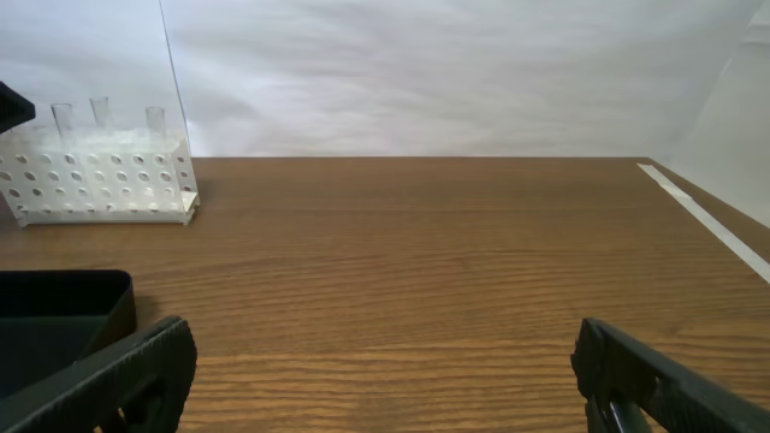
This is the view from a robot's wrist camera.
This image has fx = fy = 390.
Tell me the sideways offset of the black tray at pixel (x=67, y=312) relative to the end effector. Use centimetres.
27 centimetres to the left, more or less.
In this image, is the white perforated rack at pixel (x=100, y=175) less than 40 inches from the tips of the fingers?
Yep.
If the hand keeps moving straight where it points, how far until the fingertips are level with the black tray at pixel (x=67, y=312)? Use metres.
0.14 metres.
